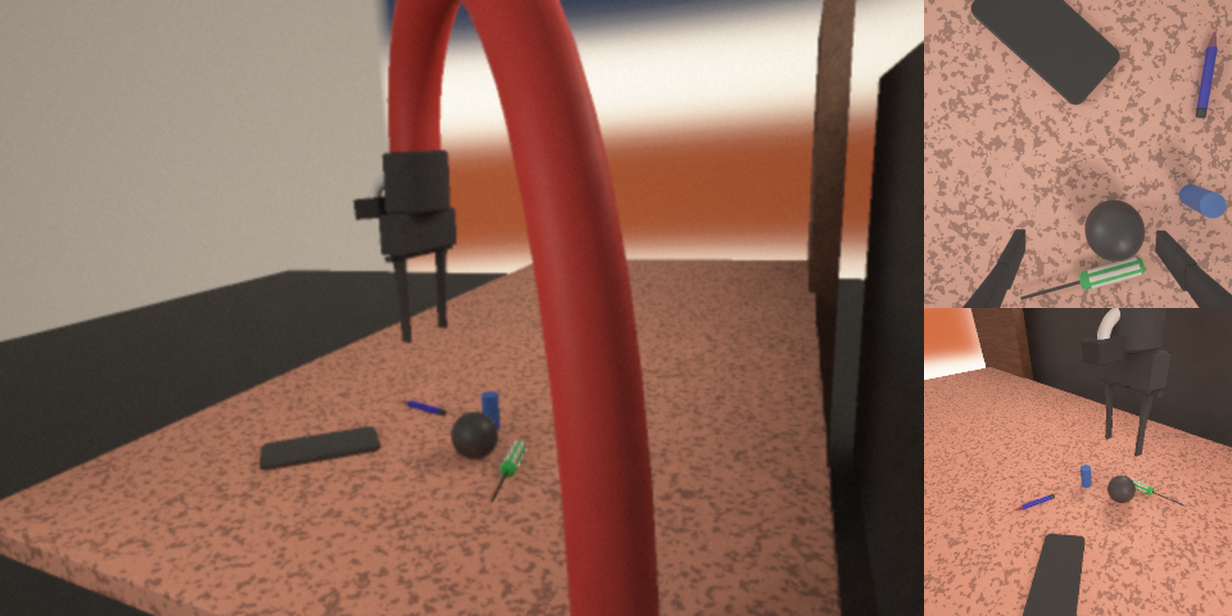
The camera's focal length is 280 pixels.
What is the distance between the camera and the screwdriver located at column 1103, row 275?
a: 44.9 cm b: 117.2 cm c: 72.5 cm d: 27.8 cm
Answer: d
What is the distance between the camera and the ball located at column 1114, row 230?
a: 11.0 cm b: 23.8 cm
Answer: b
What is the distance between the camera and the surface at column 931, row 134?
a: 9.7 cm b: 16.6 cm c: 49.2 cm d: 28.6 cm
Answer: d
What is the distance between the camera and the phone located at column 1051, row 42?
a: 13.3 cm b: 27.6 cm c: 19.1 cm
Answer: b
What is the distance between the camera and the surface at column 1057, row 97?
a: 41.8 cm b: 28.7 cm c: 13.5 cm d: 19.6 cm
Answer: b
What is the distance between the camera and the pen located at column 1207, row 77?
a: 6.9 cm b: 27.9 cm c: 13.9 cm d: 3.4 cm
Answer: b
Based on this photo, what's the distance between the surface at column 1111, row 302 and the screwdriver located at column 1103, row 275?
a: 4.3 cm b: 8.3 cm
Answer: a
